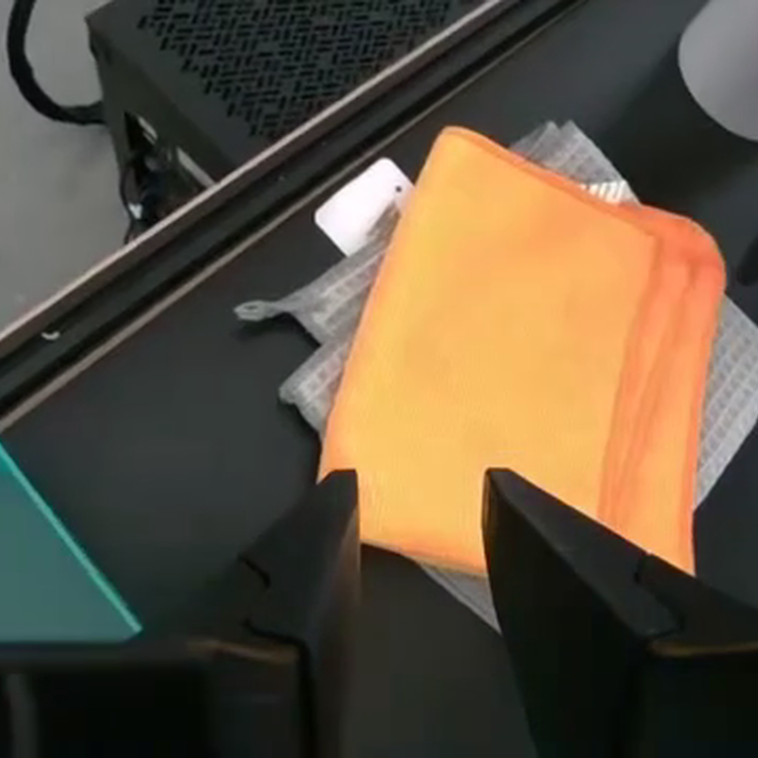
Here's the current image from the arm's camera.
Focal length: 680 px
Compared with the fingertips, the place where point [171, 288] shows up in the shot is higher.
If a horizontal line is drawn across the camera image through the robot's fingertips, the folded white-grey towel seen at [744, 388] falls above it.
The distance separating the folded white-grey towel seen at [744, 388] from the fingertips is 29.0 cm.
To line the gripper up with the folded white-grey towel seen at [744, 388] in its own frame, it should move 17.9 cm to the right and 6.1 cm down.
